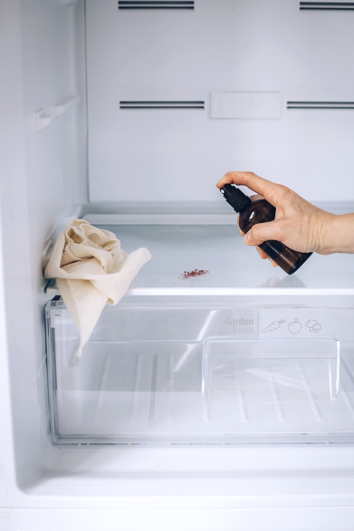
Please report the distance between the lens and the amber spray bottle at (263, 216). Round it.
About 45 inches
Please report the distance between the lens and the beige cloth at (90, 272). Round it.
About 42 inches
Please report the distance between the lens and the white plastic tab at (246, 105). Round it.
About 54 inches
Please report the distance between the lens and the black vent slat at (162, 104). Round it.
About 54 inches
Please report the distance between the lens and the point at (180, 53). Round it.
About 54 inches
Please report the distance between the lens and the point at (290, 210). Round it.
About 43 inches
